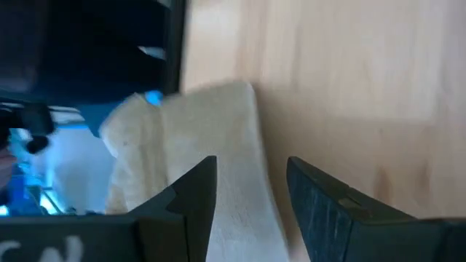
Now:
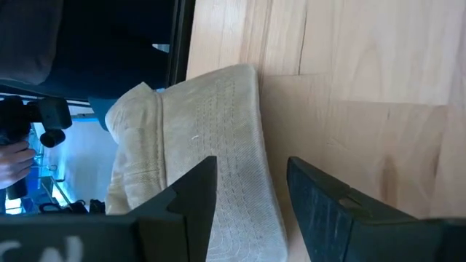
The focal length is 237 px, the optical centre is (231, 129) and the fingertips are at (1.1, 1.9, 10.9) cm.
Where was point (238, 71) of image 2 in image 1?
[237, 90]
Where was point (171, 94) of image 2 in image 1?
[169, 110]
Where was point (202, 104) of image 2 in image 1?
[203, 122]
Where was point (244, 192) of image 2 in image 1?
[248, 206]
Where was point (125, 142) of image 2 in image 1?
[125, 157]
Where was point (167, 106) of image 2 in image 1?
[166, 122]
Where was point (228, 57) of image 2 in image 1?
[226, 66]
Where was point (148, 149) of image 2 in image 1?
[150, 165]
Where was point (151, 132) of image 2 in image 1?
[152, 148]
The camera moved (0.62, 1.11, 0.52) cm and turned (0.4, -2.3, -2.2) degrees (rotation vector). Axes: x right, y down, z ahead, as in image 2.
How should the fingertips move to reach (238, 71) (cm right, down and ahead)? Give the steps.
Match in image 1: (237, 90)
Lens distortion: small
With the camera's turn undone = (237, 90) rotated by (-0.4, 2.3, 2.2) degrees = (248, 92)
Shift in y = 92 - 71 = 21 px
Pixels from centre = 92 - 129 = -37 px
Depth = (focal length * move down - pixels from centre * move ahead) / shift = (237 * 1.11 - (-37) * 0.52) / 21 = (263.07 - (-19.24)) / 21 = 282.31 / 21 = 13.4 cm
Right of the camera = (x - centre x) * depth / focal length = (238 - 231) * 13.4 / 237 = 0.4 cm
Down from the camera = (y - centre y) * depth / focal length = (71 - 129) * 13.4 / 237 = -3.3 cm
From the fingertips = (right, down, depth) - fingertips = (0.4, -3.3, 13.4) - (1.1, 1.9, 10.9) = (-0.7, -5.2, 2.5) cm
Between the fingers? no
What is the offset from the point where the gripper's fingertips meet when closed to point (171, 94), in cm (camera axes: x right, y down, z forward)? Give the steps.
Match in image 1: (169, 110)
Lens distortion: small
With the camera's turn undone = (169, 110) rotated by (-0.4, 2.3, 2.2) degrees = (180, 110)
Shift in y = 110 - 94 = 16 px
Pixels from centre = 110 - 129 = -19 px
Depth = (focal length * move down - pixels from centre * move ahead) / shift = (237 * 1.11 - (-19) * 0.52) / 16 = (263.07 - (-9.88)) / 16 = 272.95 / 16 = 17.1 cm
Right of the camera = (x - centre x) * depth / focal length = (171 - 231) * 17.1 / 237 = -4.3 cm
Down from the camera = (y - centre y) * depth / focal length = (94 - 129) * 17.1 / 237 = -2.5 cm
From the fingertips = (right, down, depth) - fingertips = (-4.3, -2.5, 17.1) - (1.1, 1.9, 10.9) = (-5.4, -4.4, 6.2) cm
Between the fingers? no
